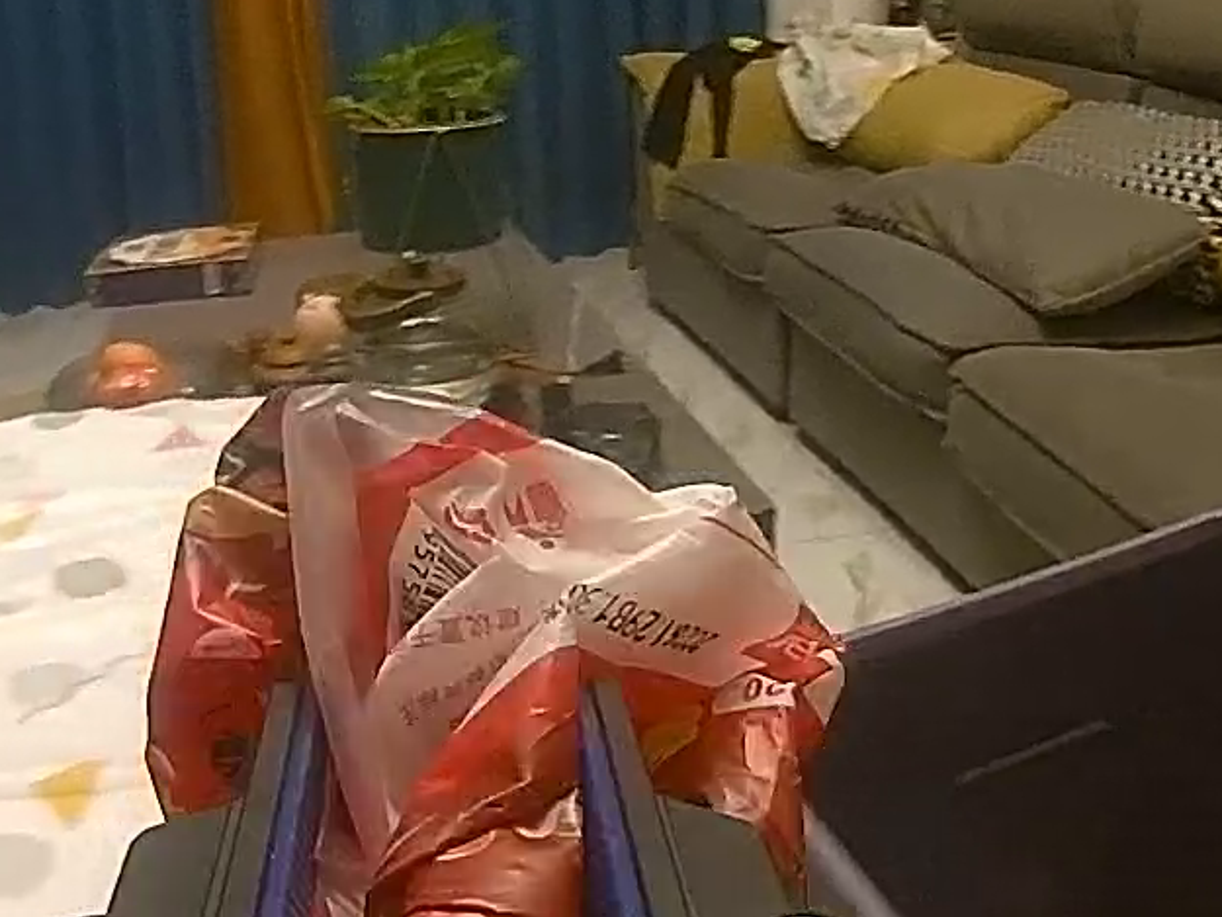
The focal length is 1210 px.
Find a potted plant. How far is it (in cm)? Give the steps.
Position in the image: (423, 110)
Opposite edges: (350, 161), (504, 126)
Apparent span = √((504 − 350)² + (161 − 126)²) = 158 px
Actual span ≈ 18.7 cm
Distance from the camera = focal length × actual span ÷ apparent span = 1210 × 18.7 ÷ 158 = 143.2 cm
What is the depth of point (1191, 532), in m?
0.331
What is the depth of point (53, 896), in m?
0.310
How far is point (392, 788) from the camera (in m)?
0.110
